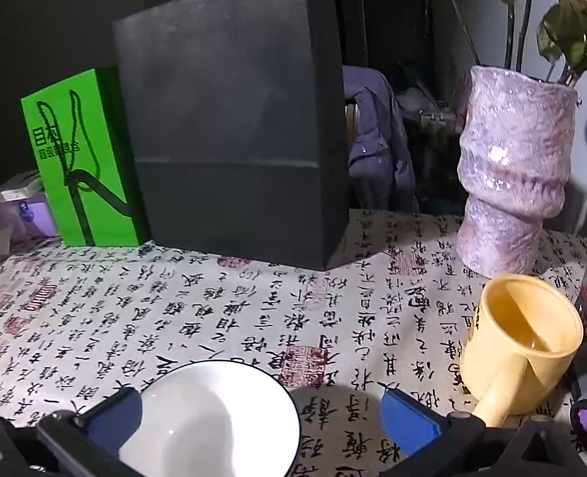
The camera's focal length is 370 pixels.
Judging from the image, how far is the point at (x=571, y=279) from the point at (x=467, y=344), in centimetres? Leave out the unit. 26.6
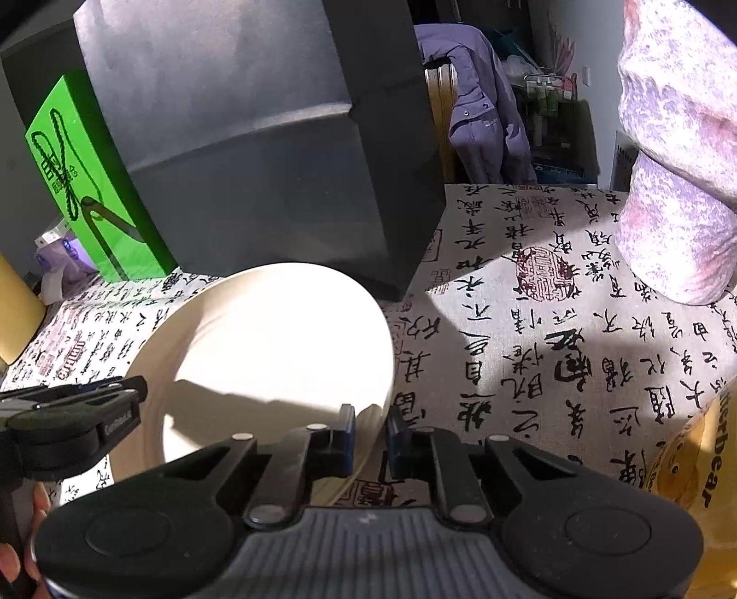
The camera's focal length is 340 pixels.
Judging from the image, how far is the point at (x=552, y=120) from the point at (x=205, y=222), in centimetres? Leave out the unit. 164.1
